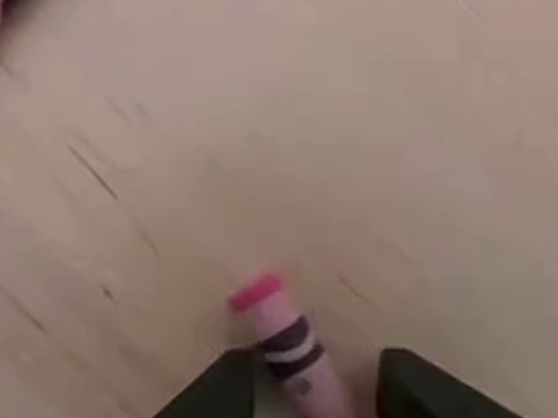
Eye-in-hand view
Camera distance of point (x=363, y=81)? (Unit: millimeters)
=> 105
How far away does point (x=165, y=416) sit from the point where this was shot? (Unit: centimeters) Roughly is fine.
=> 8
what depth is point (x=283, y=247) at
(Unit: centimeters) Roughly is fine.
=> 10
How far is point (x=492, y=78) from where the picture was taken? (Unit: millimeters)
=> 105
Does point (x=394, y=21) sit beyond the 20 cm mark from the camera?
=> no
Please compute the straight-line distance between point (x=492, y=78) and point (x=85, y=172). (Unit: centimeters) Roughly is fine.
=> 6
